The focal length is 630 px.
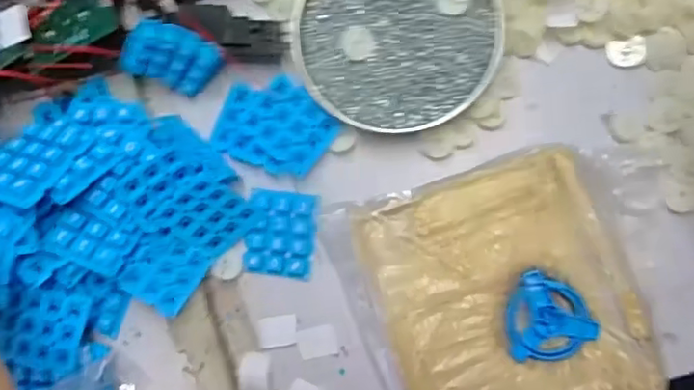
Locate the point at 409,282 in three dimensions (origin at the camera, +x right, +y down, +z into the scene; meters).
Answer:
(0.040, 0.056, 0.401)

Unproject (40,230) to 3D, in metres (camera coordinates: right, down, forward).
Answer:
(-0.193, 0.022, 0.394)

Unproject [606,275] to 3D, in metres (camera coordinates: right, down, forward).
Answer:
(0.160, 0.050, 0.385)

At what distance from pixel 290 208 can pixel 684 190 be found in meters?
0.263

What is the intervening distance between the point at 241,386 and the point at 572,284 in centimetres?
23.0

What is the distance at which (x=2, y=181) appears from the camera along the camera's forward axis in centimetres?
37.5

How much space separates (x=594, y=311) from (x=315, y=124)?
218 mm

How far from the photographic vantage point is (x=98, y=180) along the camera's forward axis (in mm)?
405

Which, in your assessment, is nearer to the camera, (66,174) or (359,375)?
(66,174)

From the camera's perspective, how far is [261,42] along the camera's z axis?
16.62 inches

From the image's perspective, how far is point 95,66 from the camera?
44.0 cm

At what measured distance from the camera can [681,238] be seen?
0.413 m

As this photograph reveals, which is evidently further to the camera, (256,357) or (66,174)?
(256,357)

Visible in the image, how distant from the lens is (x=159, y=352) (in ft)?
1.425

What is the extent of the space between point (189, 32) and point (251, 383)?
0.785 ft

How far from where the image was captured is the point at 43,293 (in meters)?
0.411

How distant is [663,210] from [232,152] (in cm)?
29.4

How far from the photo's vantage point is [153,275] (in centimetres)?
42.3

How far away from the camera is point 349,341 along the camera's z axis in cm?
42.9

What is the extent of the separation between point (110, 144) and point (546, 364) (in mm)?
311

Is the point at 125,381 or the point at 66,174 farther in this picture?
the point at 125,381
